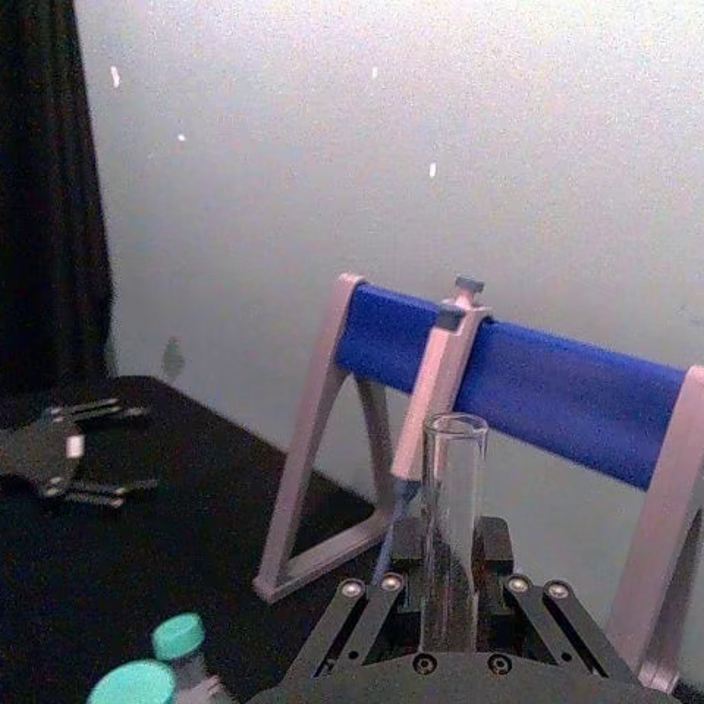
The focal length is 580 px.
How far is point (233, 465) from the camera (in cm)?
69.2
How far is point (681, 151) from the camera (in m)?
0.387
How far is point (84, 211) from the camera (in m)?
0.935
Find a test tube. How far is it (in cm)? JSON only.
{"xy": [453, 436], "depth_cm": 13.9}
